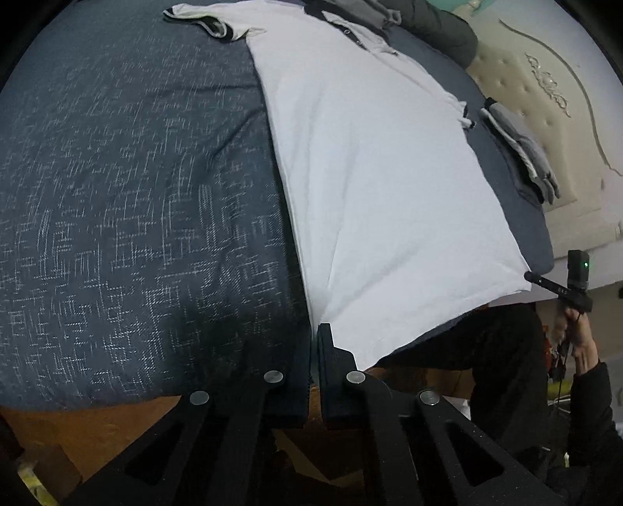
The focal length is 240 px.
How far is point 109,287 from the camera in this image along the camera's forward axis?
11.5 cm

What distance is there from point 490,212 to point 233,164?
43.3cm

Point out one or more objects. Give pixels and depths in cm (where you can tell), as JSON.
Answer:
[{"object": "dark blue patterned bedcover", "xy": [129, 202], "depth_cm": 13.1}, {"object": "cream padded headboard", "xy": [552, 90]}, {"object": "white polo shirt", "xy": [382, 187], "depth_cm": 22.9}]

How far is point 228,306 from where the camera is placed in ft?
0.486

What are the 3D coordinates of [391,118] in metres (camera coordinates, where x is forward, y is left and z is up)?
(0.283, -0.114, 0.209)

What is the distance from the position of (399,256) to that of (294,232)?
0.101m

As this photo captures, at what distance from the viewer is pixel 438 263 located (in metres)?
0.235

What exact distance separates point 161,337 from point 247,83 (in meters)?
0.259

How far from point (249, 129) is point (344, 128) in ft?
0.347

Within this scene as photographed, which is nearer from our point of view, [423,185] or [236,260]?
[236,260]

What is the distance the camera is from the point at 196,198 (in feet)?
0.507

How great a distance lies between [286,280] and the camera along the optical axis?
0.551 ft

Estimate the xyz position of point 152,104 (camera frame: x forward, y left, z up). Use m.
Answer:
(0.150, 0.149, 0.152)

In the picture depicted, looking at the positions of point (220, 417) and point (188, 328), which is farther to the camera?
point (188, 328)

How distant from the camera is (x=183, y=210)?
0.149m

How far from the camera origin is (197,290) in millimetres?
142

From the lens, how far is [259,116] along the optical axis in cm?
19.5

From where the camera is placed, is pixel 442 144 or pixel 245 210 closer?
pixel 245 210
